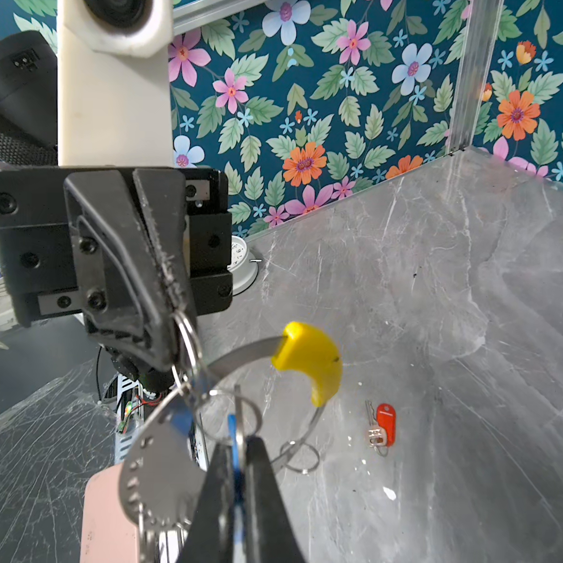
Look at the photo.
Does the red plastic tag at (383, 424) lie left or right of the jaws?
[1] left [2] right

[2]

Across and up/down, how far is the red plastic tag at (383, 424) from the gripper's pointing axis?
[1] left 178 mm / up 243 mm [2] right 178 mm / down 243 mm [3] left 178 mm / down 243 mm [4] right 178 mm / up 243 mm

[2]

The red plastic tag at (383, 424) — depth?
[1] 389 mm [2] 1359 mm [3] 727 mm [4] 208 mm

[1]

